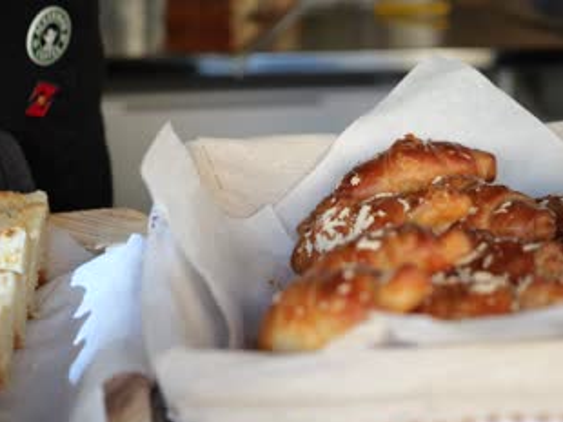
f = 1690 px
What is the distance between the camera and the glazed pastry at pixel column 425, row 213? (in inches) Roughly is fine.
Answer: Approx. 38 in
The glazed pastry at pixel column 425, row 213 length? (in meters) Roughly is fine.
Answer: Approx. 0.15 m
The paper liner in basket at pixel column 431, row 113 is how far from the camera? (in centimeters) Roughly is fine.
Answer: Approx. 110 cm
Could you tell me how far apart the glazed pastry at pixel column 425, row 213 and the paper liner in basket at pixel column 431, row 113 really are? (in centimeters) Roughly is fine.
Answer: Approx. 15 cm
